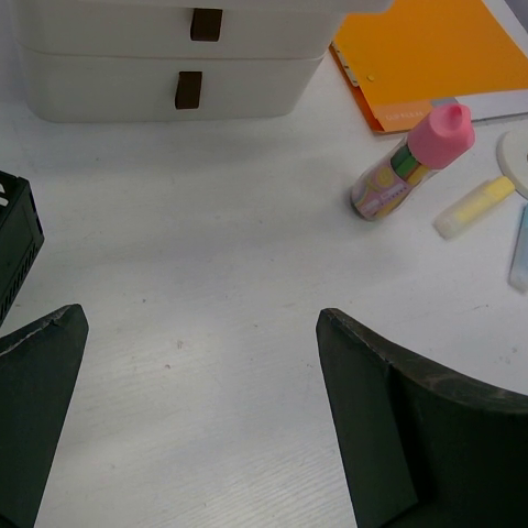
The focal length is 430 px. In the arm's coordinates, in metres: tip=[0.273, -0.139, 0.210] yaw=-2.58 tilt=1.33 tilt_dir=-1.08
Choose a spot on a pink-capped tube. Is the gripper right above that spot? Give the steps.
Pink-capped tube: at (417, 166)
Where the gripper would land: (141, 399)
Gap right in the image ≈ 0.204 m
Gap up in the image ≈ 0.179 m
Image right, in the arm's axes = (cos(yaw), sin(yaw)) = (cos(-2.58), sin(-2.58)) = (-0.846, -0.533)
Image up, in the arm's axes = (-sin(yaw), cos(yaw)) = (0.533, -0.846)
Move = gap right × image right + gap up × image up = 0.204 × (-0.846, -0.533) + 0.179 × (0.533, -0.846) = (-0.077, -0.260) m
Goal = tip + move = (0.273, -0.139) + (-0.077, -0.260) = (0.196, -0.399) m
Distance to move = √((-0.077)² + (-0.260)²) = 0.271 m
Lined up (within 0.02 m)? 0.271 ≥ 0.02, so no
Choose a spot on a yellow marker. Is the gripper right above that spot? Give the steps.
Yellow marker: at (474, 206)
Where the gripper would land: (141, 399)
Gap right in the image ≈ 0.336 m
Gap up in the image ≈ 0.207 m
Image right, in the arm's axes = (cos(yaw), sin(yaw)) = (cos(-2.58), sin(-2.58)) = (-0.846, -0.533)
Image up, in the arm's axes = (-sin(yaw), cos(yaw)) = (0.533, -0.846)
Move = gap right × image right + gap up × image up = 0.336 × (-0.846, -0.533) + 0.207 × (0.533, -0.846) = (-0.174, -0.354) m
Goal = tip + move = (0.273, -0.139) + (-0.174, -0.354) = (0.099, -0.493) m
Distance to move = √((-0.174)² + (-0.354)²) = 0.394 m
Lined up (within 0.02 m)? 0.394 ≥ 0.02, so no
